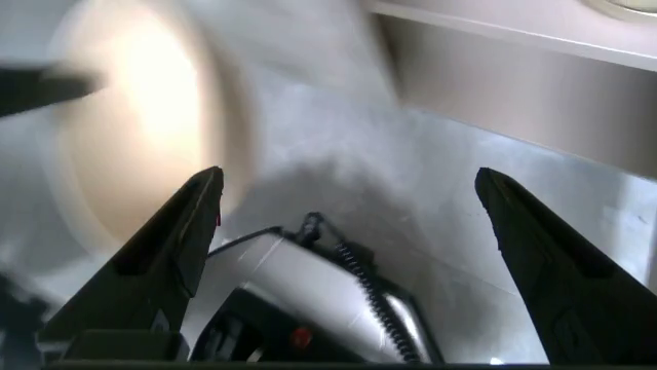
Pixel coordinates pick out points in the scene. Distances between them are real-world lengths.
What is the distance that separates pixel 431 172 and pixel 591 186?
0.924ft

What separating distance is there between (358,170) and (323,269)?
303 mm

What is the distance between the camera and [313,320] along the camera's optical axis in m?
0.50

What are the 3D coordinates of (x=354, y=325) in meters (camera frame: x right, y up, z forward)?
(0.037, -0.200, 0.481)

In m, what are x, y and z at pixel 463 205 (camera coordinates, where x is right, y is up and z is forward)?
(0.272, -0.039, 0.680)

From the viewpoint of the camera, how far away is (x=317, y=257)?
20.15 inches

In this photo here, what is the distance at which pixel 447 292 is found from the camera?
27.11 inches

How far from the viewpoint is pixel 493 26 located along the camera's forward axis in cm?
24.3

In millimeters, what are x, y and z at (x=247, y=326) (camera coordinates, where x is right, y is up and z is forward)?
(-133, -230, 549)

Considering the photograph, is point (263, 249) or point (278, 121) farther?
point (278, 121)

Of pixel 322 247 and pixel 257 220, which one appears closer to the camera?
pixel 322 247

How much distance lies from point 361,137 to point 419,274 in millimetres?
319

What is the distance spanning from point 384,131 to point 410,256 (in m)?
0.27

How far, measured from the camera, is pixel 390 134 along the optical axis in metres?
0.73

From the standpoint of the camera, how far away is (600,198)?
1.987 feet

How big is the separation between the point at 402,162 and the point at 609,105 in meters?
0.36

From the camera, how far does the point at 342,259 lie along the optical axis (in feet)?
1.69

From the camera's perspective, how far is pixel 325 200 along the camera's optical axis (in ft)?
2.54

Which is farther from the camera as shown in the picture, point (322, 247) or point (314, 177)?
point (314, 177)

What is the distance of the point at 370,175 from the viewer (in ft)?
2.43

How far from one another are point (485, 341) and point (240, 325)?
18.73 inches
